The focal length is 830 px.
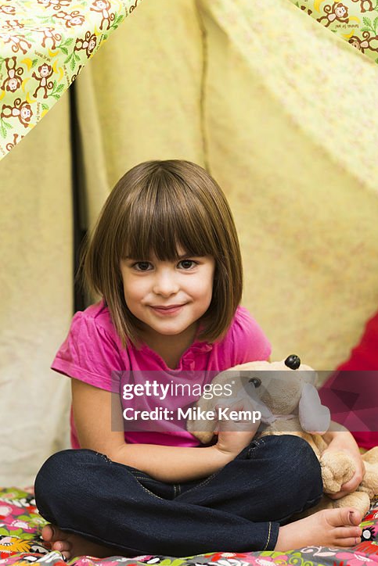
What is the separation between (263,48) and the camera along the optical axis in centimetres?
189

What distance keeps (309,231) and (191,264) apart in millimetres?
735

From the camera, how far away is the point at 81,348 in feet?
4.41

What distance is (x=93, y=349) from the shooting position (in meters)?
1.34

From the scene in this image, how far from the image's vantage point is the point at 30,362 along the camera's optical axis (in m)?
1.84

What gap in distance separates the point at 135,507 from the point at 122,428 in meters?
0.17

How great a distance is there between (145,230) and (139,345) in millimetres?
211

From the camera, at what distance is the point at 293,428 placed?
1332mm

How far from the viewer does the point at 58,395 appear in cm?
186

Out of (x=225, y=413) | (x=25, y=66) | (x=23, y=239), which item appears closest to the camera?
(x=25, y=66)

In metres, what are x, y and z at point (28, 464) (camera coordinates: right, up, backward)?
(-0.35, -0.39, -1.80)

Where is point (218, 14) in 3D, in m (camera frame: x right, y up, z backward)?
(0.07, 0.60, -1.86)

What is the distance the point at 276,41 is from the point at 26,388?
0.97 metres

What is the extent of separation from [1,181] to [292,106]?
0.68 meters

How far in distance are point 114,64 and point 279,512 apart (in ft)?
3.53

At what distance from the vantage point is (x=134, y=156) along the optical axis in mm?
1896

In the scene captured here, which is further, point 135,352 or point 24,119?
point 135,352

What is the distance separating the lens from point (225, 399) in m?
1.31

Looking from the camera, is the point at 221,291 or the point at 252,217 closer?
the point at 221,291

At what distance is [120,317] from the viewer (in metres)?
1.34

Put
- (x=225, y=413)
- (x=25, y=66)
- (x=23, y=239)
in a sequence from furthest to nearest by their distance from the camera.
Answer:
(x=23, y=239)
(x=225, y=413)
(x=25, y=66)

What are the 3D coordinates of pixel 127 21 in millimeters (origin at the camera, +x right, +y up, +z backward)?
(-139, 588, -1856)
